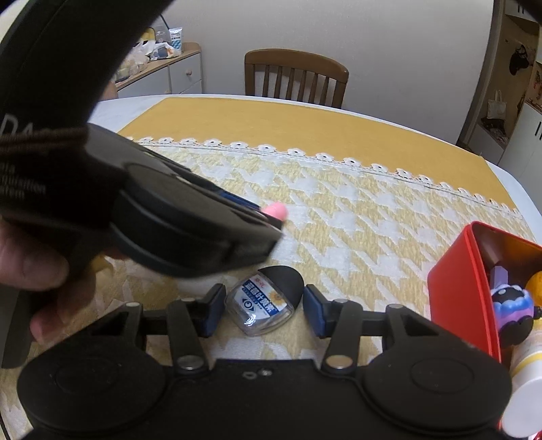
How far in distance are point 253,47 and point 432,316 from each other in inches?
43.99

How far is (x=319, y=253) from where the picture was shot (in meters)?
0.196

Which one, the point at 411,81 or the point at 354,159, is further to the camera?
the point at 411,81

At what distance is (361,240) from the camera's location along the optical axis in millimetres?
207

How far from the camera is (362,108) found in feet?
3.242

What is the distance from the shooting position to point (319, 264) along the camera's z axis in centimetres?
18.9

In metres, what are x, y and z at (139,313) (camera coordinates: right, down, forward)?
(-0.046, 0.030, 0.081)

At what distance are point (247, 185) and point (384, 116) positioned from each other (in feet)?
3.450

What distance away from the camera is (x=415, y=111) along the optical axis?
92.9 centimetres

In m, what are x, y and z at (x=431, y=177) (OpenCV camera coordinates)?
(0.225, -0.073, 0.285)

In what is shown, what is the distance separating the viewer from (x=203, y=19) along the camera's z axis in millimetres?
771

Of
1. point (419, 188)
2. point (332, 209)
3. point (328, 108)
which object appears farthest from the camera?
point (328, 108)

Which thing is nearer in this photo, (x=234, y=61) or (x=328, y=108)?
(x=328, y=108)

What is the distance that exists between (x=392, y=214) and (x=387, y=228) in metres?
0.024

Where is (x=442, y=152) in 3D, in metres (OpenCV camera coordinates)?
(0.309, -0.139, 0.347)

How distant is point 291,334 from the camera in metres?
0.152

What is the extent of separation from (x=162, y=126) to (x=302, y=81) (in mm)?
768

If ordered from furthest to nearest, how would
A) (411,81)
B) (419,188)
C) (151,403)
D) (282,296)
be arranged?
(411,81) > (419,188) > (282,296) > (151,403)

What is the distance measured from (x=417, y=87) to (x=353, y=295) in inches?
44.88

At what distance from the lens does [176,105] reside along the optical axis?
40.2 cm

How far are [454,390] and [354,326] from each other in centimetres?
4.2

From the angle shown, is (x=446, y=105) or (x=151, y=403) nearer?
(x=151, y=403)

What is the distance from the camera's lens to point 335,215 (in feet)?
0.738
